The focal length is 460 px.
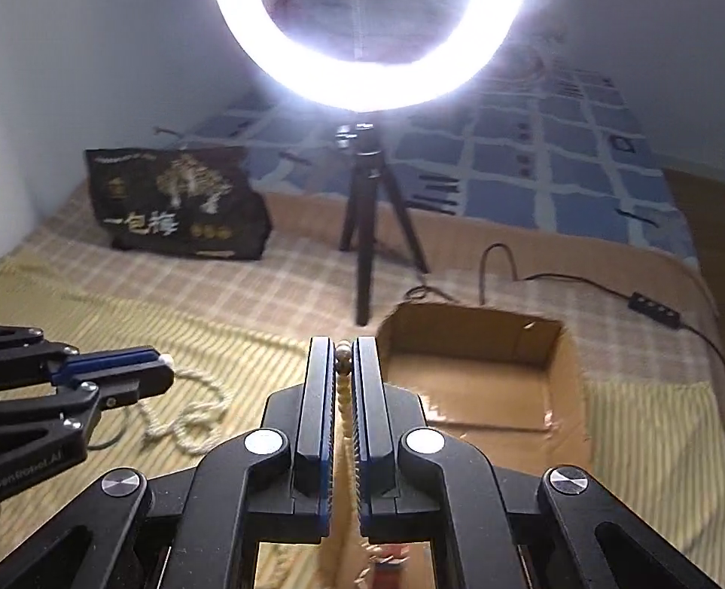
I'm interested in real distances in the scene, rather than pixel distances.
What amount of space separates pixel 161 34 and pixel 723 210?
177.4cm

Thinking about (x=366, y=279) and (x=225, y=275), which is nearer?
(x=366, y=279)

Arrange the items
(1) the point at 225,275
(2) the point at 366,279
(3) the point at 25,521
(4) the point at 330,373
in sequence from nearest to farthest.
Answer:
(4) the point at 330,373 → (3) the point at 25,521 → (2) the point at 366,279 → (1) the point at 225,275

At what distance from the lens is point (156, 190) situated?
0.52m

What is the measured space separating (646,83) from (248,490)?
5.751 feet

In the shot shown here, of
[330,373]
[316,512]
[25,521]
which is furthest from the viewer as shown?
[25,521]

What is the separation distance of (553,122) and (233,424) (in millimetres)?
915

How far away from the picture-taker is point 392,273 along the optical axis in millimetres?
546

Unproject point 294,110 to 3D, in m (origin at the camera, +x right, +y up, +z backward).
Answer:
(-0.151, 0.408, -0.970)

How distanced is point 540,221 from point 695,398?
35.3 cm

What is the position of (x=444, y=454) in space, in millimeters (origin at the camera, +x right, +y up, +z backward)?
(15, -29, -79)

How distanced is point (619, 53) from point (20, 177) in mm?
1705

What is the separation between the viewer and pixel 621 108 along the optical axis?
1031mm

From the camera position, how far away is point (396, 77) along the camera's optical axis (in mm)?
361

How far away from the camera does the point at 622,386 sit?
1.324ft

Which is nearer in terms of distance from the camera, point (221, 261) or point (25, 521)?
point (25, 521)

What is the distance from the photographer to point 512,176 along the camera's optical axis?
2.456 ft

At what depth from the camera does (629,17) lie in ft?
3.80

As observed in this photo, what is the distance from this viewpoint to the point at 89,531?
5.6 centimetres

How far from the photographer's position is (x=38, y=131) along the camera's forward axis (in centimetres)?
56.5

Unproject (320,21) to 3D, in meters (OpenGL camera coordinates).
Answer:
(-0.034, 0.227, -0.340)

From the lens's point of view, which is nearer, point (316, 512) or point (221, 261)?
point (316, 512)

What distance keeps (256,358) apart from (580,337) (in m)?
0.34
